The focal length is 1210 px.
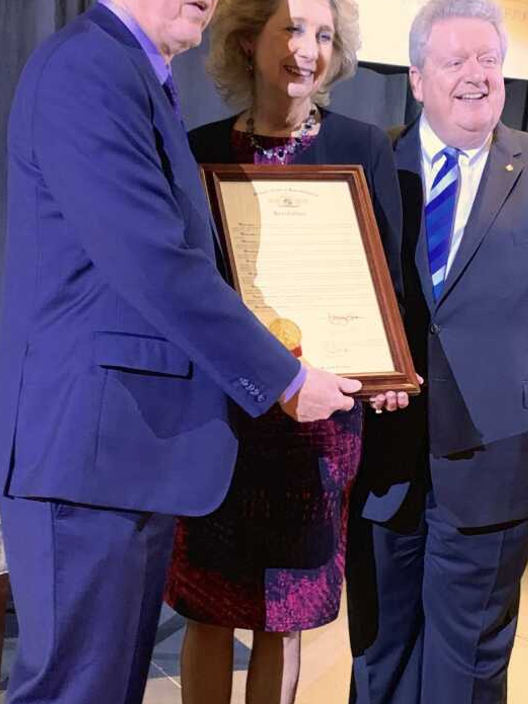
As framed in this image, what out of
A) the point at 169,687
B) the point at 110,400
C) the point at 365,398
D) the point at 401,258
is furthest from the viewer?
the point at 169,687

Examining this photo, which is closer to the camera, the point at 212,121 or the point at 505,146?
the point at 505,146

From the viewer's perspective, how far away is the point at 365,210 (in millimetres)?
2161

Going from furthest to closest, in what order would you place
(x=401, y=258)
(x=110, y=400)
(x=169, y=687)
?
(x=169, y=687)
(x=401, y=258)
(x=110, y=400)

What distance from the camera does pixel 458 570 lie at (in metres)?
2.48

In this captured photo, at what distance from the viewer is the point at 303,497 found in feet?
7.26

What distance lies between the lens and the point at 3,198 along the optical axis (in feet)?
13.4

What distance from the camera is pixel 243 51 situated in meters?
2.25

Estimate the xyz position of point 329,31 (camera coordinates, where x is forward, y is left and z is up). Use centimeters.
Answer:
(222, -12, 58)

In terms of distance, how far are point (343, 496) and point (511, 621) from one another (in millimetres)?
550

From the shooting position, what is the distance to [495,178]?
7.97ft

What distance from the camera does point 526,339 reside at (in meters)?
2.42

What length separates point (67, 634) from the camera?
1713mm

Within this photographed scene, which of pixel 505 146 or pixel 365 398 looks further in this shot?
pixel 505 146

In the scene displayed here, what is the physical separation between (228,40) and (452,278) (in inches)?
24.7

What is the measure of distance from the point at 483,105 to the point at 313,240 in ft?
1.70

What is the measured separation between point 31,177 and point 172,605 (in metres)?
0.93

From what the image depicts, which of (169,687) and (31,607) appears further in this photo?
(169,687)

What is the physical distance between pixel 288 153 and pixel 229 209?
26cm

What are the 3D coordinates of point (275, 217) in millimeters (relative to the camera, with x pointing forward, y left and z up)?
(2075, -20, 229)

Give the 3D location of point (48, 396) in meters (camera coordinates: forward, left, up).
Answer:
(1.68, 0.30, -0.06)

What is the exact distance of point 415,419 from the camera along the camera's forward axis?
2461mm

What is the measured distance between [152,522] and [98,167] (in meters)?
0.52
